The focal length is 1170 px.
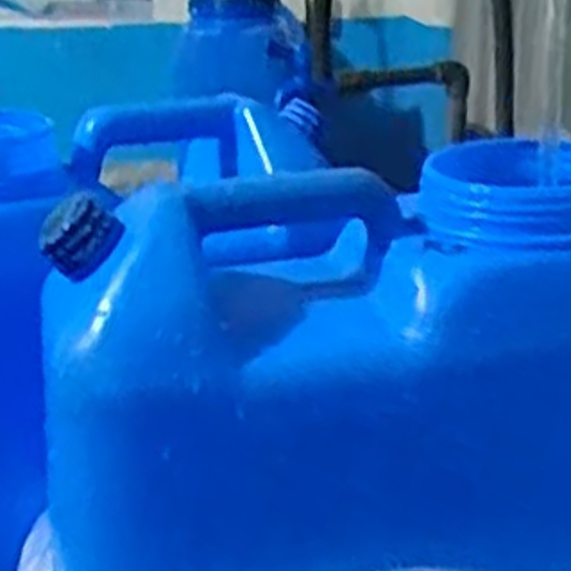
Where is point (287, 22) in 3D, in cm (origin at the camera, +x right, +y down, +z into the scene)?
(0.2, -35.3, 155.6)

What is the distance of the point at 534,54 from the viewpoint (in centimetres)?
162.6

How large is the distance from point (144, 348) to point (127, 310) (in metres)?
0.019

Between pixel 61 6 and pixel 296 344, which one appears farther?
pixel 61 6

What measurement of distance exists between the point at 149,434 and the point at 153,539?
0.184 ft

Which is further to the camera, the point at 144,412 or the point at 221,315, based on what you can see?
the point at 221,315

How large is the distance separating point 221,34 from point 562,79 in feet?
1.442

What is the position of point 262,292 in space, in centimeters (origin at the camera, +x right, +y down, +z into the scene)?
(-1.3, 0.4, 64.5)

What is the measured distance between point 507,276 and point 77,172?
29.8 centimetres

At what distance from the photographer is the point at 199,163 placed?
80.3 centimetres

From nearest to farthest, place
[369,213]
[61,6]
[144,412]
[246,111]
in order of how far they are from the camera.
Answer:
[144,412] → [369,213] → [246,111] → [61,6]

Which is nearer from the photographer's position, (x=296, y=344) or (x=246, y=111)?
(x=296, y=344)

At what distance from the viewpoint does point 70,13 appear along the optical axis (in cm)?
175.7

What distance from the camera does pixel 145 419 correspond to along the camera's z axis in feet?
1.773

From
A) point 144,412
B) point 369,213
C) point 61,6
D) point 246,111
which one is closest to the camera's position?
point 144,412

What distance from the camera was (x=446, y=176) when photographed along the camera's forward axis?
611mm

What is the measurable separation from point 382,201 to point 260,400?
128mm

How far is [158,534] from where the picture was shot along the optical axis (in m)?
0.560

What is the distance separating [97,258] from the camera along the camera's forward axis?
0.563 m

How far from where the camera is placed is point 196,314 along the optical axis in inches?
21.96

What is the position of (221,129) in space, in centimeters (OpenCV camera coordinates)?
(-4.5, -10.8, 80.3)

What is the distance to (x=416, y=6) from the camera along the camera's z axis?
1810 mm

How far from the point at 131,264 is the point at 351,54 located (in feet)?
4.116
